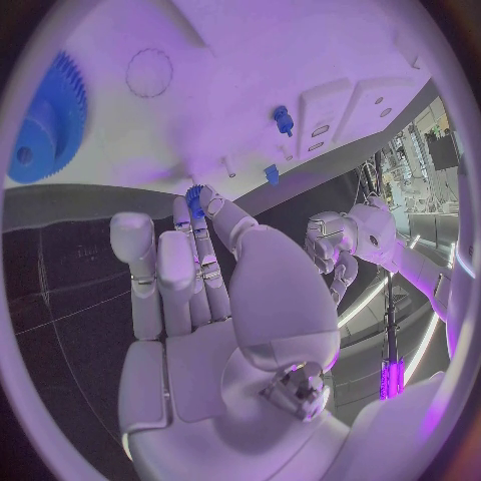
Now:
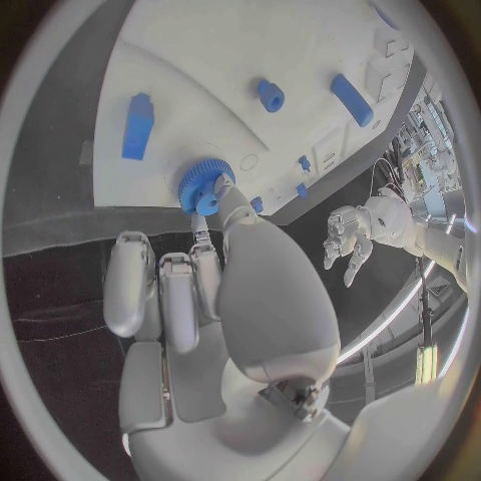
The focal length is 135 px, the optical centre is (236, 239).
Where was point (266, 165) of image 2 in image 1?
[202, 98]
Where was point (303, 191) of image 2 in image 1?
[273, 177]
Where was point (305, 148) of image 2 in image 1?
[288, 91]
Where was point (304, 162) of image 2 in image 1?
[282, 119]
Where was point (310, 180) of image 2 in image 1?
[285, 162]
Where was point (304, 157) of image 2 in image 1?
[283, 110]
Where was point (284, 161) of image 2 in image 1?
[244, 103]
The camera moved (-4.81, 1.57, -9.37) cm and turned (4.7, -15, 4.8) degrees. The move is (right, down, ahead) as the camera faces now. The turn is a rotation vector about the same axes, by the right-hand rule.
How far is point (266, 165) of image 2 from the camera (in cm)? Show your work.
Match in image 1: (202, 98)
Lens distortion: too large to triangulate
Depth ≈ 16.9 cm
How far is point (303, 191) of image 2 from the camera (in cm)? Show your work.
Match in image 1: (273, 177)
Lens distortion: too large to triangulate
Depth ≈ 27.6 cm
